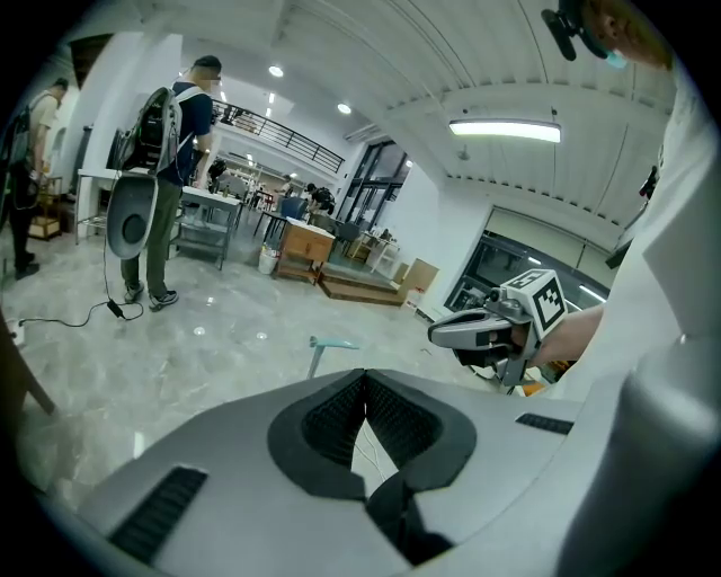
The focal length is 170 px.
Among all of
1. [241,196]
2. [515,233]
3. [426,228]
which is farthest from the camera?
[426,228]

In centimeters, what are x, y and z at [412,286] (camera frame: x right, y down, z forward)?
(100.0, -2.1, 328.7)

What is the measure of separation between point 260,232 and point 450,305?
3.767 m

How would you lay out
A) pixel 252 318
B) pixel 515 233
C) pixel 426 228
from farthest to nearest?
pixel 426 228 > pixel 515 233 > pixel 252 318

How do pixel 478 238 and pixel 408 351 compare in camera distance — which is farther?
pixel 478 238

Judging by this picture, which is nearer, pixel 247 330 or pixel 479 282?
pixel 247 330

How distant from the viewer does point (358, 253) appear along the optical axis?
14.373ft

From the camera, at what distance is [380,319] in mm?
2334

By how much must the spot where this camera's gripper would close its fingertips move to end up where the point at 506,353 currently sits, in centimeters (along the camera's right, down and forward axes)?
(19.3, 3.8, 7.7)

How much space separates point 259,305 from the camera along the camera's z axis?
1419mm

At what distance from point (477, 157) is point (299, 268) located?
3346 millimetres

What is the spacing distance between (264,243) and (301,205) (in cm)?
83.9

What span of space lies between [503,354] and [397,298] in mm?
3098

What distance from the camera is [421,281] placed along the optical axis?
3.195 m

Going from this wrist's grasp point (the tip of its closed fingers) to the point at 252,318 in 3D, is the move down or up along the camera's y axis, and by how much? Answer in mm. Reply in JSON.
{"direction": "down", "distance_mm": 195}

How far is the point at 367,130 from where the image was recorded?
378.0 centimetres

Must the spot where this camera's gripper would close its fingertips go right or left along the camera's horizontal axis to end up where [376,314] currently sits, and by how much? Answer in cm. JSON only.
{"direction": "right", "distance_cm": 20.2}

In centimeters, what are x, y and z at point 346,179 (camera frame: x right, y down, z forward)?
(-48.0, -327.7, 463.8)

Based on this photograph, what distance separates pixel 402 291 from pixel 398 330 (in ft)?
4.352

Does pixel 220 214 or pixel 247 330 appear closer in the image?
pixel 247 330

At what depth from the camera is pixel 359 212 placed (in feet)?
15.192

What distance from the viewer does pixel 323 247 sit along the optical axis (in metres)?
2.174

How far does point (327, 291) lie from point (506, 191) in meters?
3.547

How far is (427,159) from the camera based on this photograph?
2593 millimetres

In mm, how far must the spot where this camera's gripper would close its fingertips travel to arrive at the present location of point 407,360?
1789

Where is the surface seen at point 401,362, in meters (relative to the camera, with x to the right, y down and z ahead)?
(0.395, 0.750, 1.611)

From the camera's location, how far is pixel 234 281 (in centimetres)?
154.6
